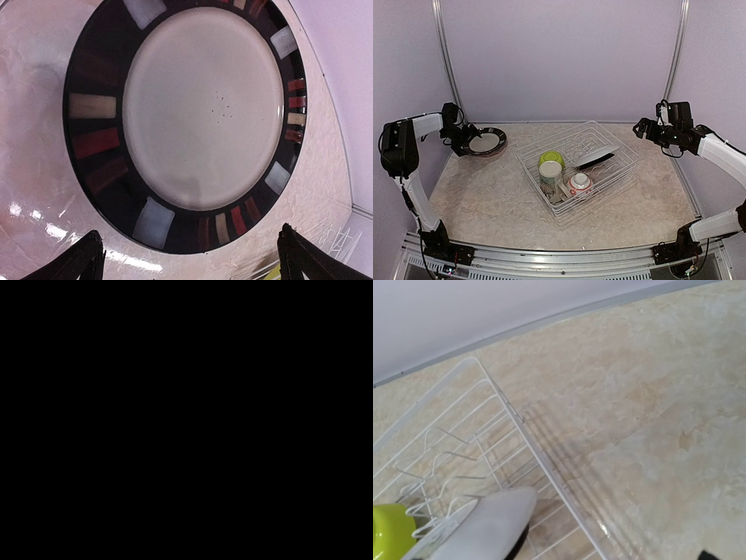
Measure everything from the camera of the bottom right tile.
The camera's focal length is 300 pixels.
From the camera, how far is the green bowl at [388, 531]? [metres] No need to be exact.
Its depth is about 0.33 metres.

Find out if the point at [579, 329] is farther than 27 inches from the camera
No.

